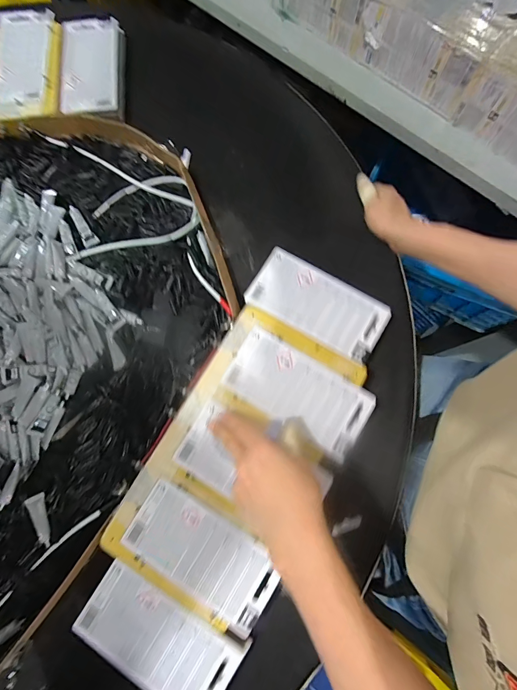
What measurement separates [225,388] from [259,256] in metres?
0.186

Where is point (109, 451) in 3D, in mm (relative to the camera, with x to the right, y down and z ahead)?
(-176, 126, 410)

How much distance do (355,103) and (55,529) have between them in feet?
2.280

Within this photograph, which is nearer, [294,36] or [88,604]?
[88,604]

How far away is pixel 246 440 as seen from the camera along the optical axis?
0.330m

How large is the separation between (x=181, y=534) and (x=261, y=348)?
0.704 ft

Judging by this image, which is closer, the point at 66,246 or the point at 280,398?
the point at 280,398

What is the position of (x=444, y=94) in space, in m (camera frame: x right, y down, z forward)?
(0.249, -0.334, 0.480)

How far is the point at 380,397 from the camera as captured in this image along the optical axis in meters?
0.449

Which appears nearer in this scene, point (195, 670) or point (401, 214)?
point (195, 670)

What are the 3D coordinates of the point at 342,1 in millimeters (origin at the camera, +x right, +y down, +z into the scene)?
(110, -454, 472)

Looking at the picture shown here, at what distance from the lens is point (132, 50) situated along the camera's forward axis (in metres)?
0.542

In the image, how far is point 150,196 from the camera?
489 millimetres

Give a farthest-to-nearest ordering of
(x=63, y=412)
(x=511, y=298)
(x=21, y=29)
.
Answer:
(x=21, y=29) → (x=63, y=412) → (x=511, y=298)

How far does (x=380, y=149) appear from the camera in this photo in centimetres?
69.6

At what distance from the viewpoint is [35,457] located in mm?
406

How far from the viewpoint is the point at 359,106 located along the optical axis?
1.731 feet

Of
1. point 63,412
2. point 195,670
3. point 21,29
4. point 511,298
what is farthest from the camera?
point 21,29

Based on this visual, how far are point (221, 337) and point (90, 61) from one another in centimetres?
45.8

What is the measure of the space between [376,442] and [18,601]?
44.5 centimetres

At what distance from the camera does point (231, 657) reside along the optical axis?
0.341 metres

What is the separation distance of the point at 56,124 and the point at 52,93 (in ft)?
0.142

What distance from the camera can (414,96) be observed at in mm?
508
